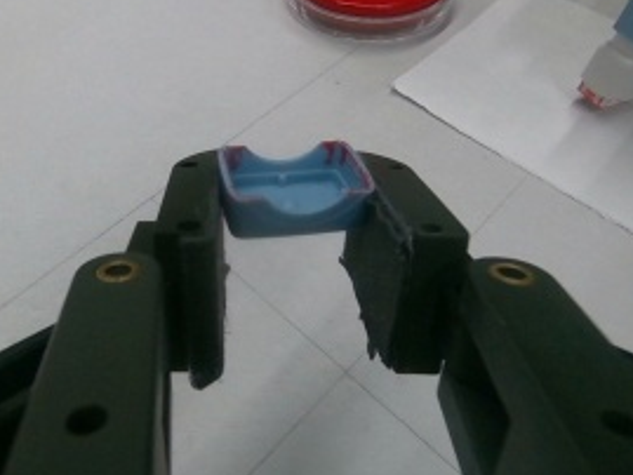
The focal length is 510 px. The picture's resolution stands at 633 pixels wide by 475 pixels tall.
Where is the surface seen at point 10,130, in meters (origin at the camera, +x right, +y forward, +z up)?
(-0.123, 0.191, 0.043)

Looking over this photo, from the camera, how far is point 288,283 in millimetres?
161

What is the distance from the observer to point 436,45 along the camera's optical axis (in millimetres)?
232

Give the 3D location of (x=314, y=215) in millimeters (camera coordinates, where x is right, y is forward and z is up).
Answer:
(-1, 100, 4)

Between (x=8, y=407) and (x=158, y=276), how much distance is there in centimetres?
2.7

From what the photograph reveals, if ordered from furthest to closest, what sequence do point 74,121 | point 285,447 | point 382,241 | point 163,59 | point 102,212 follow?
point 163,59
point 74,121
point 102,212
point 285,447
point 382,241

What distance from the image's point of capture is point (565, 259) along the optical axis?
0.568ft

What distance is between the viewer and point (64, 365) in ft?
0.186

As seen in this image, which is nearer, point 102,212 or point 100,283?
point 100,283

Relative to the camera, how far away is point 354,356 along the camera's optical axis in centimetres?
14.9

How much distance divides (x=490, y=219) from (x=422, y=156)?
0.113ft

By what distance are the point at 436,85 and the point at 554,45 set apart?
6.0 centimetres

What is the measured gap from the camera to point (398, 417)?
0.140 metres

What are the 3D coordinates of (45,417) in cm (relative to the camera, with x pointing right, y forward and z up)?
(-2.8, 5.0, -1.9)

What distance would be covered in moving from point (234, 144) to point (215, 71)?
4.4 cm

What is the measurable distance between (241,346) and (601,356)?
100 mm

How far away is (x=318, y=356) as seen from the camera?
0.148 meters

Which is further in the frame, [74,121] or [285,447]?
[74,121]

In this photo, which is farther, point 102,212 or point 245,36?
point 245,36

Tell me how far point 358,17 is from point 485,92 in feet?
0.205

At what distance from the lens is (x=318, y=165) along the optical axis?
0.111 meters

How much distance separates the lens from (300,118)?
203 mm

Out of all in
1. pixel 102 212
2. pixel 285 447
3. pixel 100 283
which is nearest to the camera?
pixel 100 283
